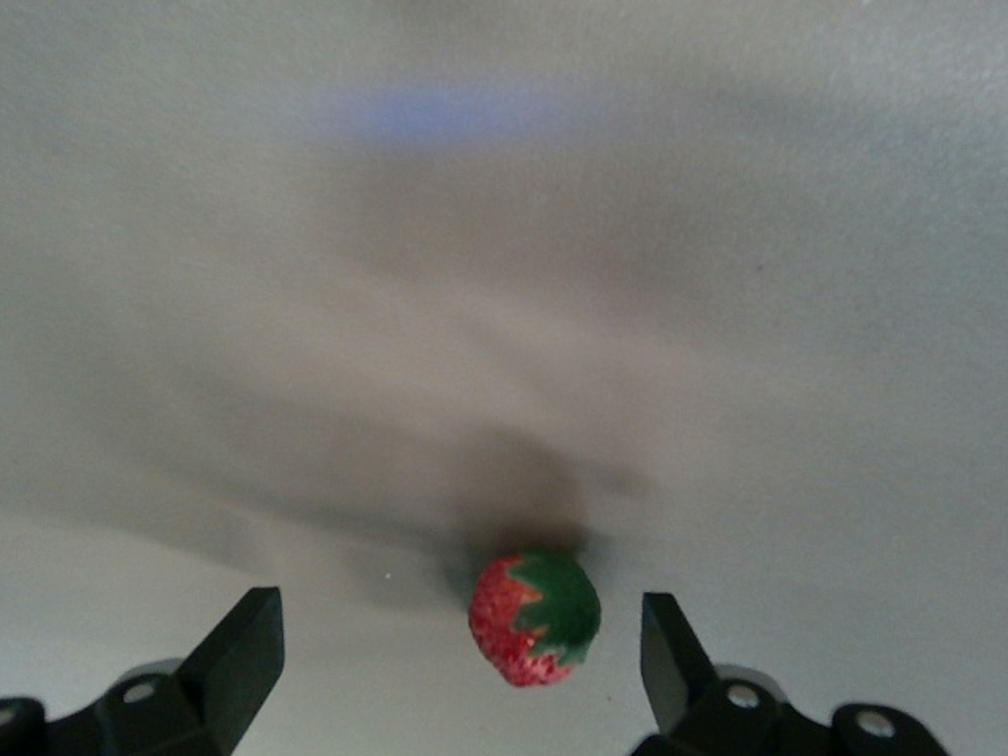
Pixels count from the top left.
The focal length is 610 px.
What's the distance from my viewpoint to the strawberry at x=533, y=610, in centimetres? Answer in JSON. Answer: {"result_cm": 14.3}
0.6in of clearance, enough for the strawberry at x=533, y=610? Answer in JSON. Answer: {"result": false}
